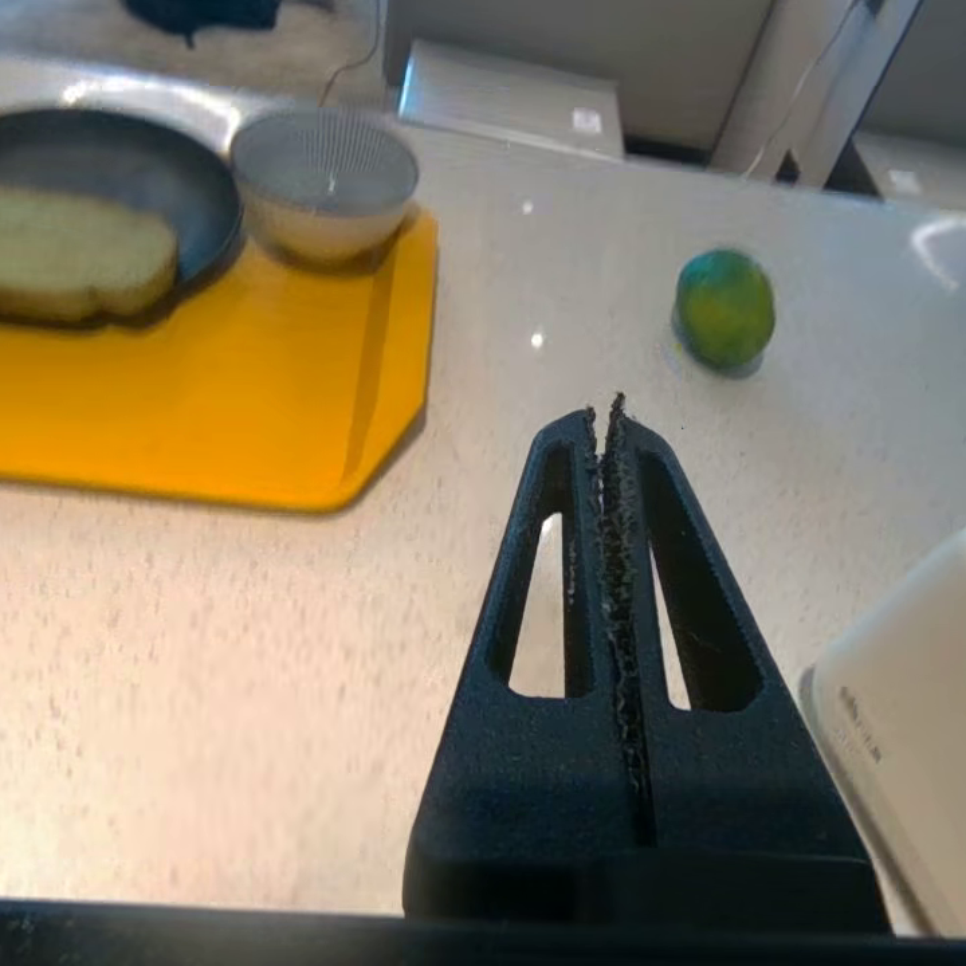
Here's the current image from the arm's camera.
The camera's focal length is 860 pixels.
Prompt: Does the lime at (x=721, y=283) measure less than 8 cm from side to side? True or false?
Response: true

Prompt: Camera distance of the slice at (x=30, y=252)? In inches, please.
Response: 18.6 in

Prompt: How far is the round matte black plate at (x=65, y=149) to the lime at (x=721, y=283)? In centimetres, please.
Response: 43.9 cm

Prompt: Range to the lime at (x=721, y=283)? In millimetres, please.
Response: 545 mm

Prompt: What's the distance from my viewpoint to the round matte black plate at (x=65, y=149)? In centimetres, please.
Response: 56.2 cm

